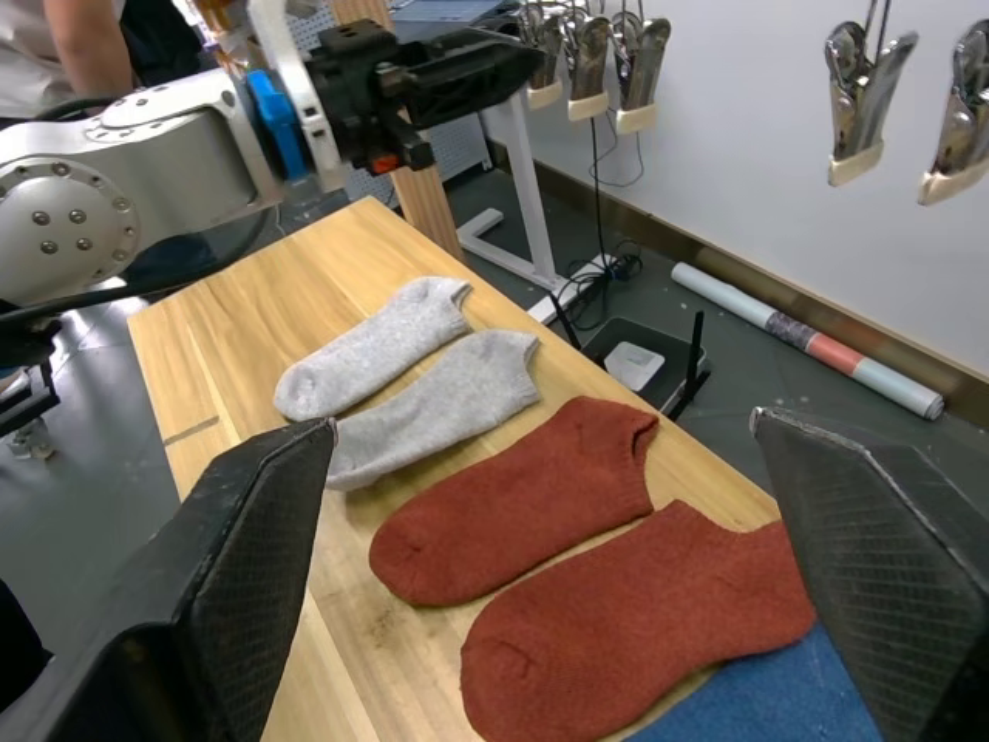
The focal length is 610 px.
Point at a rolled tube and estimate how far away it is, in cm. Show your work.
Position in the image: (804, 336)
Opposite edges: (672, 268), (941, 411)
Span in the image = sqrt((941 - 672)^2 + (411 - 268)^2) = 305 px
Physical span ≈ 59.2 cm
Depth = focal length * physical span / span in the image = 610 * 59.2 / 305 = 118.4 cm
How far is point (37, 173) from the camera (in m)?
0.226
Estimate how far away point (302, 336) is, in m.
0.546
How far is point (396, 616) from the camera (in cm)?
33.7
